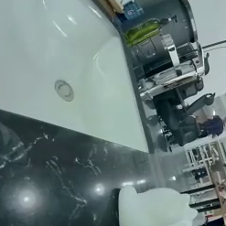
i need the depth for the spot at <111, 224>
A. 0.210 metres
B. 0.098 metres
B

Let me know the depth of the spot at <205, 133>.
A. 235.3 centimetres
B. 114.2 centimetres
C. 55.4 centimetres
A

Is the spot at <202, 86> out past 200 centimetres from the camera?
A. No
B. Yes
B

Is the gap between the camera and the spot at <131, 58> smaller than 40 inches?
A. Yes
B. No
A

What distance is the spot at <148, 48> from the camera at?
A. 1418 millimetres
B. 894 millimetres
A

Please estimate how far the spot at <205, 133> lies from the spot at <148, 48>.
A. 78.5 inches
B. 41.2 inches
A

